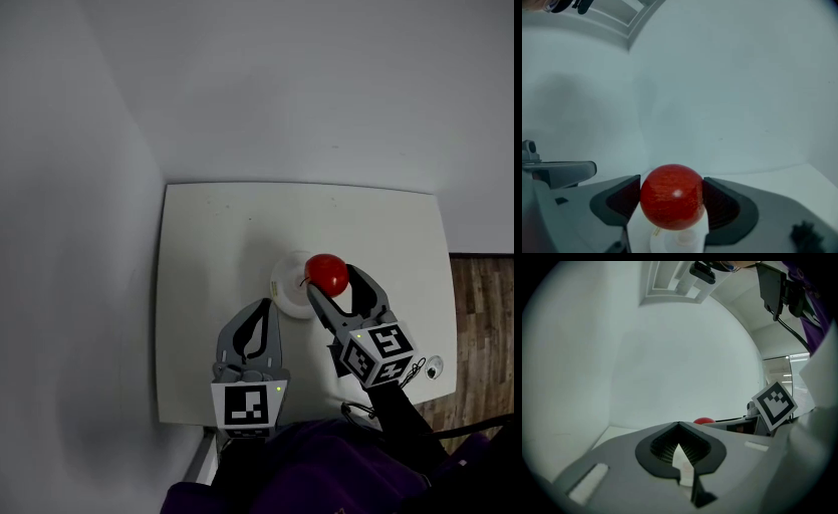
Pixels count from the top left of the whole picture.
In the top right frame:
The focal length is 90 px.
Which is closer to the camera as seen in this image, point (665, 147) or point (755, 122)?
point (755, 122)

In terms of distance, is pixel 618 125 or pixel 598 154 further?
pixel 618 125

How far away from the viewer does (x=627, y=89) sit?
0.485 meters

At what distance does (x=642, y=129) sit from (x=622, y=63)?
0.456 m

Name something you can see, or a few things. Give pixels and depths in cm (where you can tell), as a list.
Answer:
- plate (674, 250)
- apple (672, 196): 6.3 cm

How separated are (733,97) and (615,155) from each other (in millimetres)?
544

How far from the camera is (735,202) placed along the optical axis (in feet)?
0.140

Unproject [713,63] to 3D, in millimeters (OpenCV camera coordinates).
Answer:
(126, -231, 298)

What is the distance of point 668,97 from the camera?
0.399 metres

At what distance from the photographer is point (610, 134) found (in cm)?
36.3

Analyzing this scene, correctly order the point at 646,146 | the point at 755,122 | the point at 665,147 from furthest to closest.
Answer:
the point at 646,146, the point at 665,147, the point at 755,122

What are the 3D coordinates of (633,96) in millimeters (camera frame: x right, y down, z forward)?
(-283, -185, 507)

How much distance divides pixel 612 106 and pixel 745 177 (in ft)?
2.161

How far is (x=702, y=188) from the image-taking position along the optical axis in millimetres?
78

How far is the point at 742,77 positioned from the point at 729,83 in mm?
51

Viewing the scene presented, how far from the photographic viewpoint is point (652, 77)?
43.1 cm

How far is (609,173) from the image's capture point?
31.6cm

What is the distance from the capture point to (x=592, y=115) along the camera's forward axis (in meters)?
0.299
